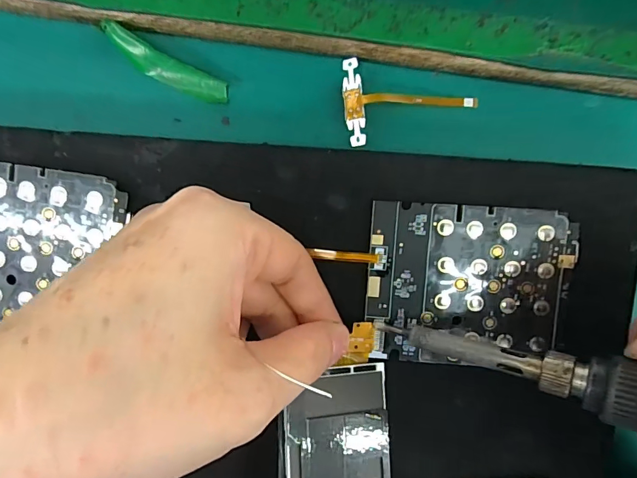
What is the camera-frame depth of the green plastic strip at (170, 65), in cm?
18.2
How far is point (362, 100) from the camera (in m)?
0.177
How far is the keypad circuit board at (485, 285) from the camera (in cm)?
16.3
